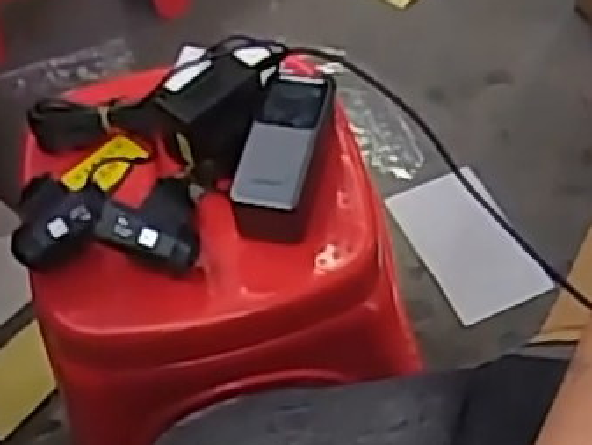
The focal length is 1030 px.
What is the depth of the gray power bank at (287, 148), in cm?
79.3
